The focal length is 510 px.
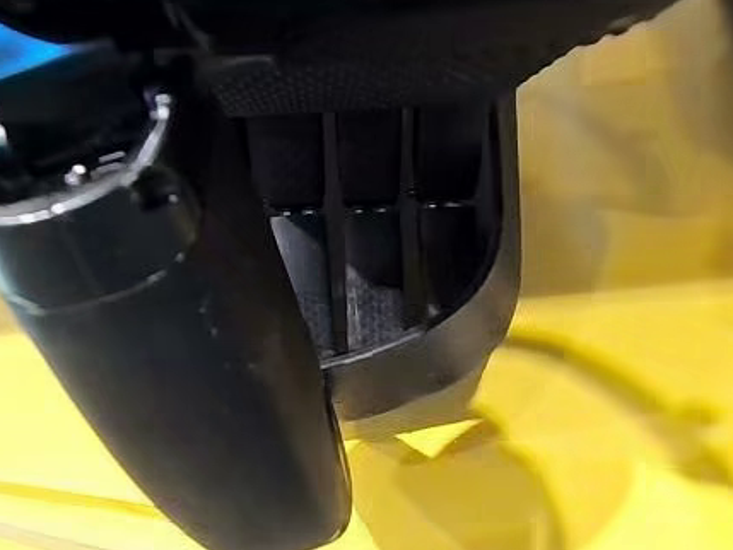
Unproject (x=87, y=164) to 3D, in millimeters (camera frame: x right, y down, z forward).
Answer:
(-33, -13, 58)

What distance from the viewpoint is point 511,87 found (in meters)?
0.076

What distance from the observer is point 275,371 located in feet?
0.231

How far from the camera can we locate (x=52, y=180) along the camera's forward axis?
5.8 cm

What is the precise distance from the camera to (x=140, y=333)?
0.058 meters

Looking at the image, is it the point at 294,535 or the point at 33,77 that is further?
the point at 294,535

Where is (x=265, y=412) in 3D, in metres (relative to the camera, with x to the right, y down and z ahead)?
(-0.014, 0.019, 0.070)

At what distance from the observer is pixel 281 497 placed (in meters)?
0.075

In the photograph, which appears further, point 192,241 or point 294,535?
point 294,535

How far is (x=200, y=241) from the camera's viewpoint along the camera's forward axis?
0.190 feet

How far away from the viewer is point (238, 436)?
0.069 meters

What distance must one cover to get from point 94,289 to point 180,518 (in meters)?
0.041

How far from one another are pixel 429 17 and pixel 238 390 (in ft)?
0.170

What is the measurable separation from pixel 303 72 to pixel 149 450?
0.177 feet

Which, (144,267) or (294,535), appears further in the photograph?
(294,535)

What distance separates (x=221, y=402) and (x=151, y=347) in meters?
0.013

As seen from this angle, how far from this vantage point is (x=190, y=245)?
0.187ft

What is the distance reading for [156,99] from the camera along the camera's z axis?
57mm

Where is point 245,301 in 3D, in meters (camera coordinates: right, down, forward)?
(-0.016, 0.003, 0.065)

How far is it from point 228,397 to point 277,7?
1.87 inches
